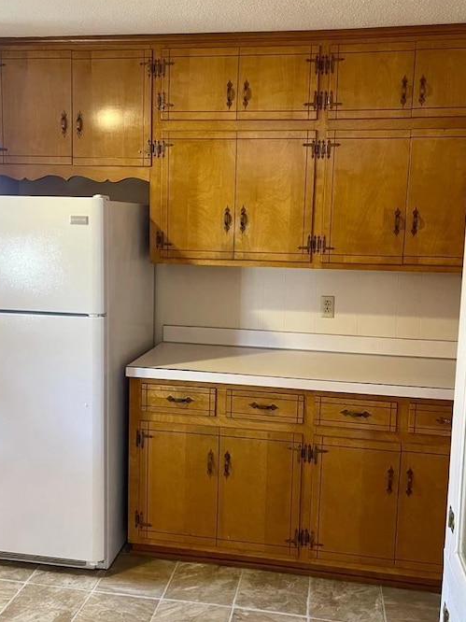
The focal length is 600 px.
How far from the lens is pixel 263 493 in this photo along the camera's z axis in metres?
2.70

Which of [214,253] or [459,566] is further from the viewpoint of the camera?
[214,253]

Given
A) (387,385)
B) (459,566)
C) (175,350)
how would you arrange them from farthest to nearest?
(175,350) → (387,385) → (459,566)

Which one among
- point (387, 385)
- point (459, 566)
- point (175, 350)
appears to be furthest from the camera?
point (175, 350)

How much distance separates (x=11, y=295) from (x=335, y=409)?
147cm

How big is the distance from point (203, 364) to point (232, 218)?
0.70 meters

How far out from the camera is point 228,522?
108 inches

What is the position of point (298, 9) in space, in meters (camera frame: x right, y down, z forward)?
(0.26, -1.21, 2.39)

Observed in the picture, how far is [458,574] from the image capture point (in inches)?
56.0

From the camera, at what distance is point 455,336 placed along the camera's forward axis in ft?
9.87

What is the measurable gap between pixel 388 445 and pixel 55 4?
7.48ft

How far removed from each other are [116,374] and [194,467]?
56cm

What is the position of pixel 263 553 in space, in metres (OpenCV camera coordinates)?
(0.14, 1.10, 2.74)

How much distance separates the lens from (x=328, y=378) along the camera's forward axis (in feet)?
8.51

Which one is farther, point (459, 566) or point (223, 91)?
point (223, 91)

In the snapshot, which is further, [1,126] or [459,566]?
[1,126]

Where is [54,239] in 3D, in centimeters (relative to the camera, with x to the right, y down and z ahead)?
(-75, -30, 249)

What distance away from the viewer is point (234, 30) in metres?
2.66

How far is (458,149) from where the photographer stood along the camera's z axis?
2.62 metres

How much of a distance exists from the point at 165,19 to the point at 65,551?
92.9 inches

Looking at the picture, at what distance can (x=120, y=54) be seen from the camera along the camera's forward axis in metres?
2.80

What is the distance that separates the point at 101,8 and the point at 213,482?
2.09 meters

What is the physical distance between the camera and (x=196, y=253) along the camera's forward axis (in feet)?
9.42
